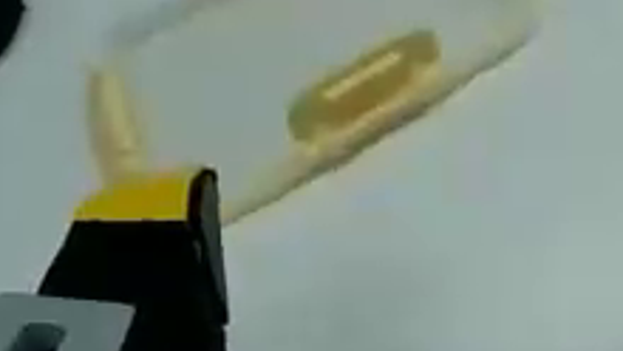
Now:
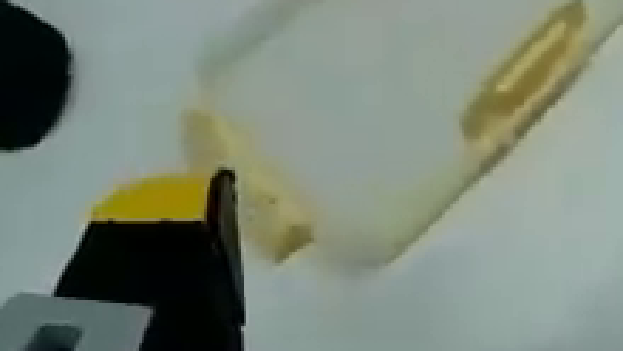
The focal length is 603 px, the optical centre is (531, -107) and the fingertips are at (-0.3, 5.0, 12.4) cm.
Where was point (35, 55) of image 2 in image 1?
out of view
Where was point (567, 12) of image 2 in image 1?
[407, 44]
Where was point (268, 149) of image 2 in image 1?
[141, 112]
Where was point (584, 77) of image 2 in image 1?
[436, 110]
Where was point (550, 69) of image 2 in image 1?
[391, 92]
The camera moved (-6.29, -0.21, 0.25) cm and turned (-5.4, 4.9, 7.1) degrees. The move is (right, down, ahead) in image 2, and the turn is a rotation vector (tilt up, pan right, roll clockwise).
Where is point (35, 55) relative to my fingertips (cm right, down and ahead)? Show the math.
In image 1: out of view, so can't triangulate
Depth ~ 18.5 cm
Right of the camera ~ -21.2 cm
Down from the camera ~ 6.9 cm
From the fingertips = (right, down, depth) - fingertips = (-21.2, 6.9, 18.5) - (-0.3, 5.0, 12.4) = (-20.9, 1.9, 6.1) cm
Would the fingertips close on that exact spot? no
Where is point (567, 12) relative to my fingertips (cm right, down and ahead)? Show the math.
In image 1: (407, 44)
Lens distortion: small
Without the rotation = (407, 44) rotated by (5.4, -4.9, -7.1) degrees = (372, 5)
Parallax in x = 372 - 567 = -195 px
Pixels from centre = 372 - 531 = -159 px
Depth = (focal length * move right - pixels from centre * move ahead) / parallax = (603 * (-6.29) - (-159) * 0.25) / (-195) = (-3792.87 - (-39.75)) / (-195) = -3753.12 / (-195) = 19.2 cm
Right of the camera = (x - centre x) * depth / focal length = (567 - 531) * 19.2 / 603 = 1.1 cm
Down from the camera = (y - centre y) * depth / focal length = (12 - (-107)) * 19.2 / 603 = 3.8 cm
From the fingertips = (right, down, depth) - fingertips = (1.1, 3.8, 19.2) - (-0.3, 5.0, 12.4) = (1.4, -1.2, 6.8) cm
Would the fingertips close on that exact spot? no
